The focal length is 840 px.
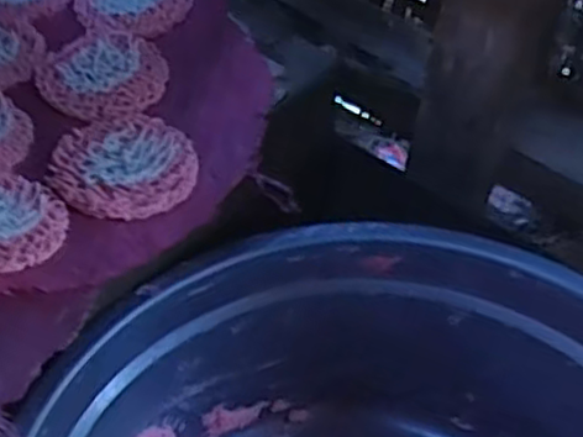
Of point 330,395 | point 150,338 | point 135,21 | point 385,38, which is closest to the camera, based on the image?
point 150,338

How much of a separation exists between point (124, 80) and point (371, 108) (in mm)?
368

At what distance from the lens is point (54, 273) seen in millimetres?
419

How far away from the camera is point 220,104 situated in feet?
1.670

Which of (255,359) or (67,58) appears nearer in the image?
(67,58)

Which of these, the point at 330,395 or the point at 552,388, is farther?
the point at 330,395

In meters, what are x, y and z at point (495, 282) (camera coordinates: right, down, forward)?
(0.123, 0.039, 0.534)

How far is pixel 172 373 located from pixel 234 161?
0.151 meters

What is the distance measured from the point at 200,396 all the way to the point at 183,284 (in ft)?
0.355

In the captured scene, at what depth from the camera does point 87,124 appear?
49.6 centimetres

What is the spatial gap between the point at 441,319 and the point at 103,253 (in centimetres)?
24.4

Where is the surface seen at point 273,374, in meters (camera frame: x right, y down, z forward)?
(-0.013, 0.113, 0.608)

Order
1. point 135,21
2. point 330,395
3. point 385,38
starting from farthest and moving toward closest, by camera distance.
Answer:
1. point 385,38
2. point 330,395
3. point 135,21

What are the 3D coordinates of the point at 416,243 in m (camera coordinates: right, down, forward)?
(0.075, 0.016, 0.531)

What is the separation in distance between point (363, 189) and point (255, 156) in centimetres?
13.5

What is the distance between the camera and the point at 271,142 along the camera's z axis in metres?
0.511

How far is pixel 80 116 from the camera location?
1.647ft

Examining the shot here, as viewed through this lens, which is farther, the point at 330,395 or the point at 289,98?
the point at 330,395

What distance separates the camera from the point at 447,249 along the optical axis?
1.731ft

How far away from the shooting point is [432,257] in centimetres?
53.4

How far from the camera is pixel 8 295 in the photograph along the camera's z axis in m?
0.412

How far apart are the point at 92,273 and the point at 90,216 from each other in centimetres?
4.0

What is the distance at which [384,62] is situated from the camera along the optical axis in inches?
27.24
